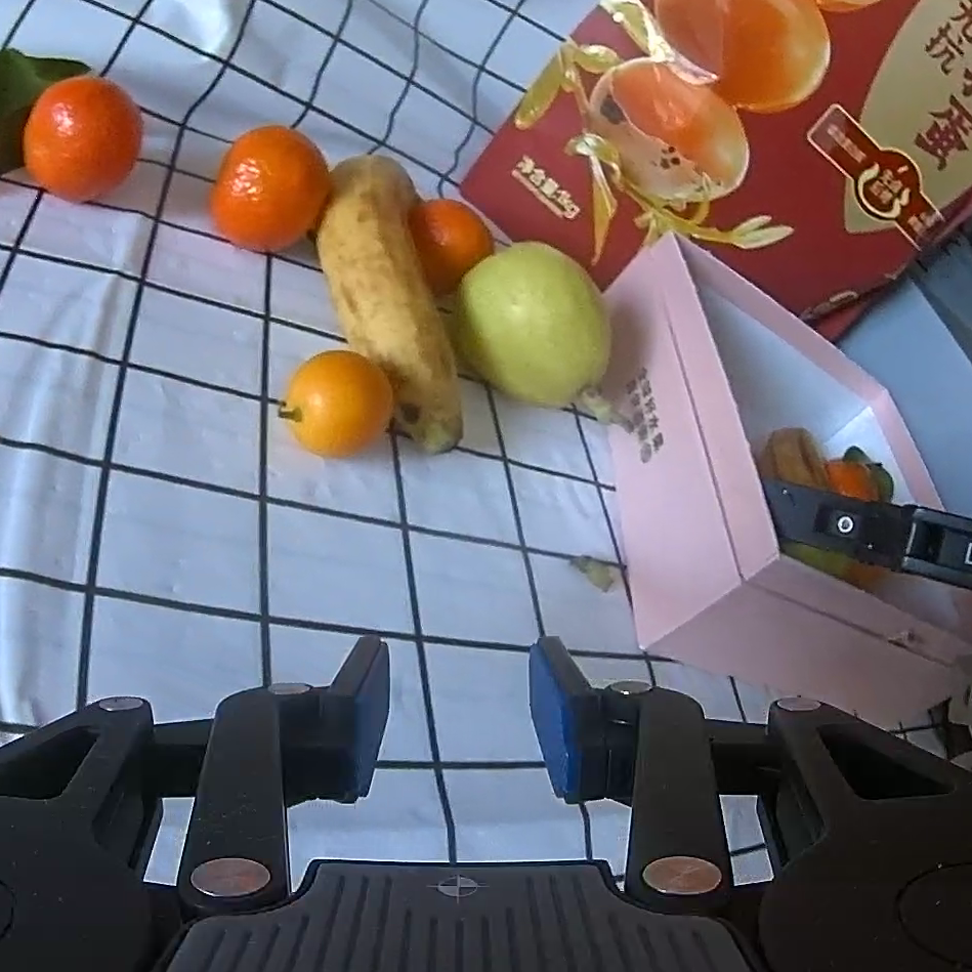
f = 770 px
Left/right direction to push the banana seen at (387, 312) to the pink box seen at (711, 364): right.
For it to be horizontally centred in the picture, the red printed fruit bag seen at (842, 35) would have to travel to the left.
Carrying the pink box seen at (711, 364) to the green pear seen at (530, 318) means a horizontal move to the left in the frame.
The way the red printed fruit bag seen at (842, 35) must go, vertically in the frame, to land at the banana is down.
